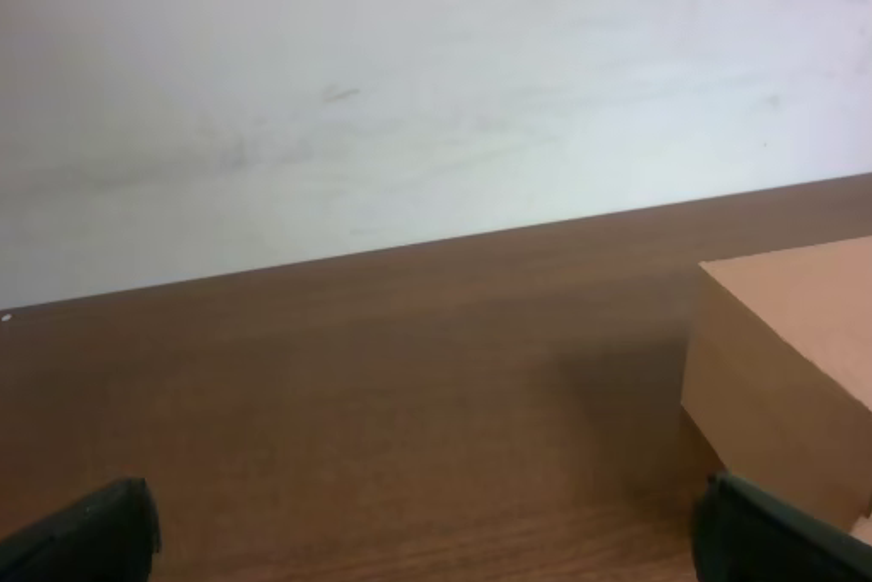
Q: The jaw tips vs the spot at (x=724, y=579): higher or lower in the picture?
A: higher
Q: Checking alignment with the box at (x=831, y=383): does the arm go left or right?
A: right
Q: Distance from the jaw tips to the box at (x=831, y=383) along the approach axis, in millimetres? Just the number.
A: 105
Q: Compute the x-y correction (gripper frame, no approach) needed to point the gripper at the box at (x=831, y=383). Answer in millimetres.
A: right: 153 / down: 46
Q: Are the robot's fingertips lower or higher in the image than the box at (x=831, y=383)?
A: lower
